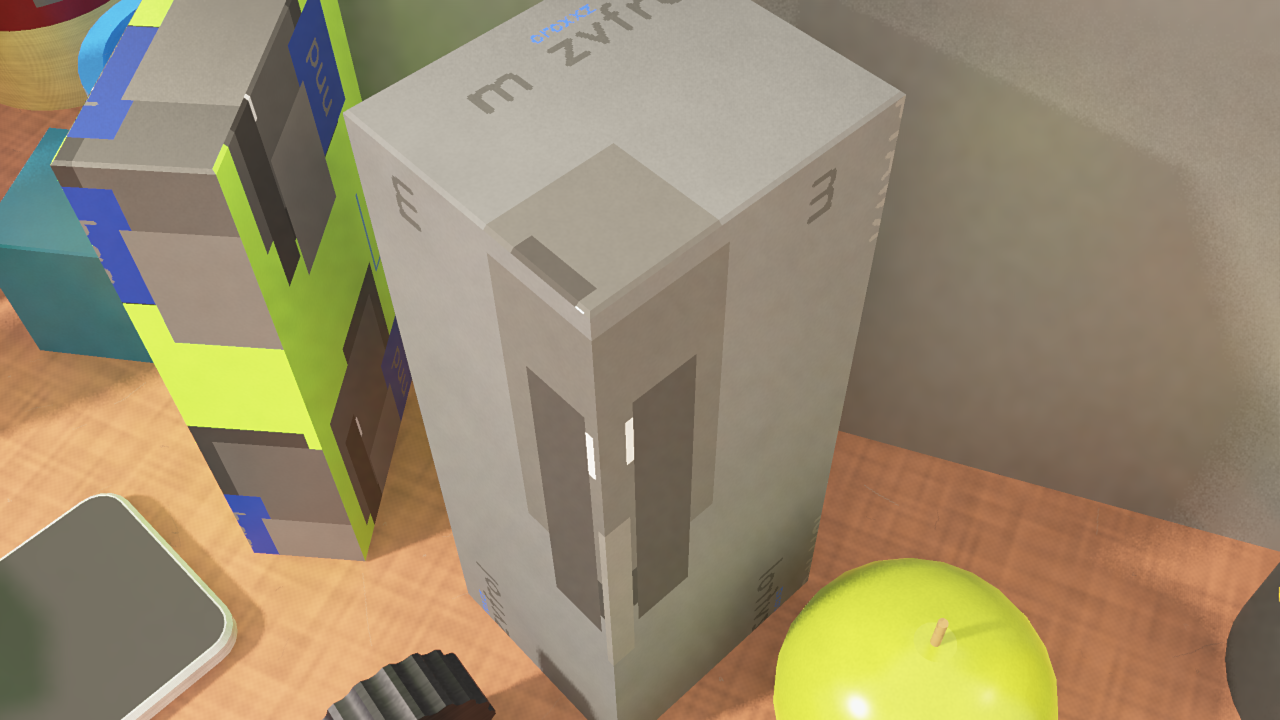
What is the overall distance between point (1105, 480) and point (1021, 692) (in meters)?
0.115

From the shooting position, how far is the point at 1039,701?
0.969 ft

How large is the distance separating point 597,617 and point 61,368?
0.248 m

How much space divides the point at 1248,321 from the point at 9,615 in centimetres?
35.5

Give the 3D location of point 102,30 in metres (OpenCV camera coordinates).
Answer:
(-0.205, -0.125, 0.470)

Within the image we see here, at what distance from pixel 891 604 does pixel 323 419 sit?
0.156 m

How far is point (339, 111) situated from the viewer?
0.329 metres

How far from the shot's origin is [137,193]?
0.260 m

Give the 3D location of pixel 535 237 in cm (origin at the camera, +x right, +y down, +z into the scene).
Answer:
(-1.7, -2.0, 20.5)

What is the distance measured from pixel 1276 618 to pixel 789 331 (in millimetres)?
174

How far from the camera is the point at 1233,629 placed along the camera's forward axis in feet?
1.186

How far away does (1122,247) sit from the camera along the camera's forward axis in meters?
0.312

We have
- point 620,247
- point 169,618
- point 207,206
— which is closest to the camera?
point 620,247

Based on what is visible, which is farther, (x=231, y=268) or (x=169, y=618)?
(x=169, y=618)

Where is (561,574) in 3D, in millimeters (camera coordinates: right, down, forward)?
(-18, 50, 288)

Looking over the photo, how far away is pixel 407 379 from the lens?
0.419 meters

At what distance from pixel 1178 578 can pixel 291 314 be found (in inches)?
10.69

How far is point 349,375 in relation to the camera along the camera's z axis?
0.353 m

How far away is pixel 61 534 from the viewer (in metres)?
0.381

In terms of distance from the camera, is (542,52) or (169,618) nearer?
(542,52)

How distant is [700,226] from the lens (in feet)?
0.676

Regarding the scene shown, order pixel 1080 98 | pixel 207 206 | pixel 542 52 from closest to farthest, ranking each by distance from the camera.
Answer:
pixel 542 52, pixel 207 206, pixel 1080 98
